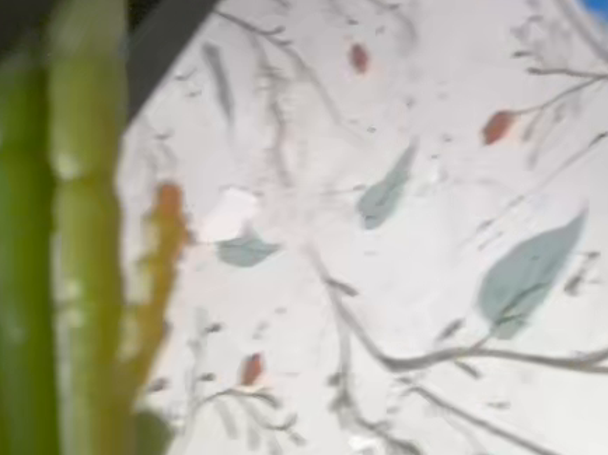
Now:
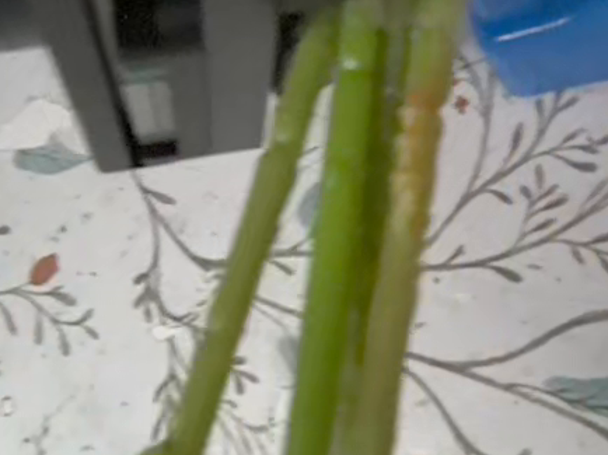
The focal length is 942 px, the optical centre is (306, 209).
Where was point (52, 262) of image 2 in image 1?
[257, 361]
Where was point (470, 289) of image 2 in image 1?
out of view
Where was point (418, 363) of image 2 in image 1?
out of view
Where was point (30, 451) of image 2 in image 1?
out of view
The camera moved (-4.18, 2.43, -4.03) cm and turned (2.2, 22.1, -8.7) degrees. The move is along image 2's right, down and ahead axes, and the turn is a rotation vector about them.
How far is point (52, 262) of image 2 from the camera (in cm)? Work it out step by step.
In image 1: (257, 361)
Lens distortion: small, but non-square pixels can throw off triangulation
Estimated depth ≈ 27.1 cm
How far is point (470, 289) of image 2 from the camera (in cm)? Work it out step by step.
In image 1: out of view, so can't triangulate
Estimated depth ≈ 20.8 cm
